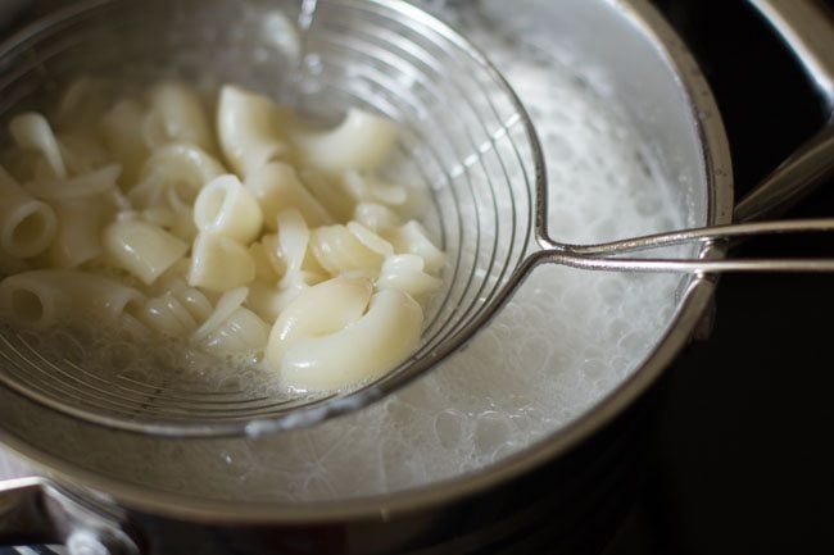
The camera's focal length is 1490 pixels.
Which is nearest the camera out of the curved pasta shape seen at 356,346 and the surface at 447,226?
the curved pasta shape seen at 356,346
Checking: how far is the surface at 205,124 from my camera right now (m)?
0.410m
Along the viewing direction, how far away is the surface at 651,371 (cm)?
30.0cm
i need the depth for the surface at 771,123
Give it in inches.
16.5in
